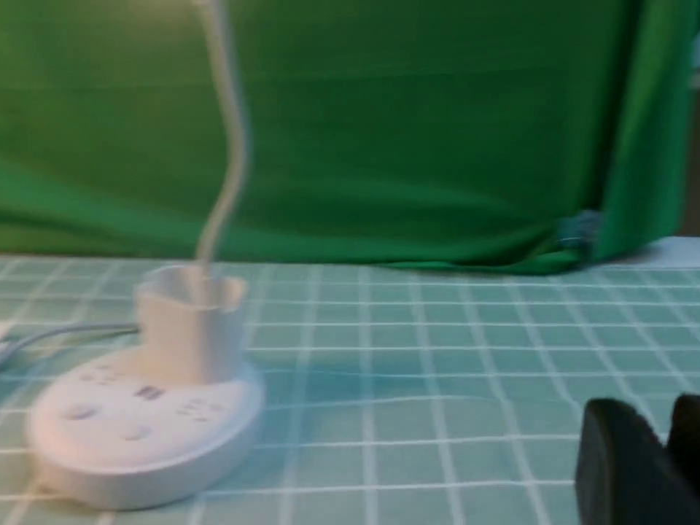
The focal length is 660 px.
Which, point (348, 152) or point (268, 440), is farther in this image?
point (348, 152)

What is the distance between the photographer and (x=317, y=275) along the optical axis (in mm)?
641

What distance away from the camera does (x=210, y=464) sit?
1.242 ft

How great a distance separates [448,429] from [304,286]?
0.231 m

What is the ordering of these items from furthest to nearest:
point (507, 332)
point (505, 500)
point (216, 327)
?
point (507, 332) > point (216, 327) > point (505, 500)

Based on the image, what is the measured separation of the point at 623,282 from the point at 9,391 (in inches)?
21.06

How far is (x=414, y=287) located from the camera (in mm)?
619

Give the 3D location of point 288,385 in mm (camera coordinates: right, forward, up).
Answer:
(-44, 477, -88)

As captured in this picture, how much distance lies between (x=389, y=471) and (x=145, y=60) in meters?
0.428

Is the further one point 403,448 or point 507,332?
point 507,332

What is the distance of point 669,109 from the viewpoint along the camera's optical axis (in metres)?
0.604

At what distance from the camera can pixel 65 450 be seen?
371mm

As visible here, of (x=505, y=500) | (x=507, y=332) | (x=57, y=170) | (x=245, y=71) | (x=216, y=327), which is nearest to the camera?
(x=505, y=500)

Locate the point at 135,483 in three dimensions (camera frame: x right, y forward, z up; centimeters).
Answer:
(-11.4, 36.2, -11.8)

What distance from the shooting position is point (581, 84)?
600 millimetres

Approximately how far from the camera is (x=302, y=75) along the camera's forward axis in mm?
607

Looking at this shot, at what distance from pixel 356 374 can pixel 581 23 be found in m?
0.365

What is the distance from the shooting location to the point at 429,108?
612mm

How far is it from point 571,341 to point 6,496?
16.14 inches

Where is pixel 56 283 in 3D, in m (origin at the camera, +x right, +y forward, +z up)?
(-0.262, 0.613, -0.019)

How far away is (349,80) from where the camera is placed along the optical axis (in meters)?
0.607

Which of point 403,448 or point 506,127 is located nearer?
point 403,448

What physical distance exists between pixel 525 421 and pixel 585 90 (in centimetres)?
32.8
